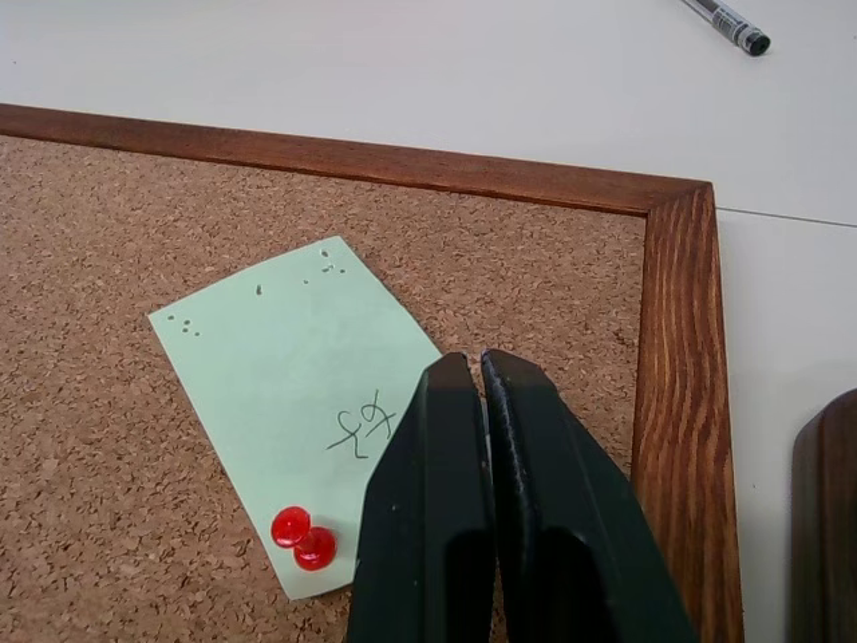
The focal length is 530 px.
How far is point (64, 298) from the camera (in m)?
0.142
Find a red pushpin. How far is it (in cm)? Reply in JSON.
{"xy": [314, 543], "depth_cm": 9.3}
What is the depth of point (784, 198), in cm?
16.9
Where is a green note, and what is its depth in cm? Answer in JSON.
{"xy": [299, 361], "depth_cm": 12.1}
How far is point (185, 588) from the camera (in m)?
0.093
